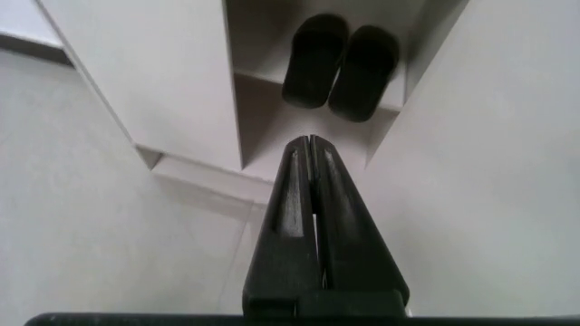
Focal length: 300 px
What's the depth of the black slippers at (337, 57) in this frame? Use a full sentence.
Measured from the camera, the black slippers at (337, 57) is 50.2 centimeters away.
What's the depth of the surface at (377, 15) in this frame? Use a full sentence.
Measured from the camera, the surface at (377, 15) is 50.0 centimeters away.
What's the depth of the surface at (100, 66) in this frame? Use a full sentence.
Measured from the camera, the surface at (100, 66) is 53.3 centimeters away.
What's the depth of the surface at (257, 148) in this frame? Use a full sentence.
Measured from the camera, the surface at (257, 148) is 70.1 centimeters away.
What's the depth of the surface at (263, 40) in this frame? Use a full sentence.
Measured from the camera, the surface at (263, 40) is 53.5 centimeters away.
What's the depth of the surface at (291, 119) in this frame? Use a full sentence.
Measured from the camera, the surface at (291, 119) is 73.0 centimeters away.
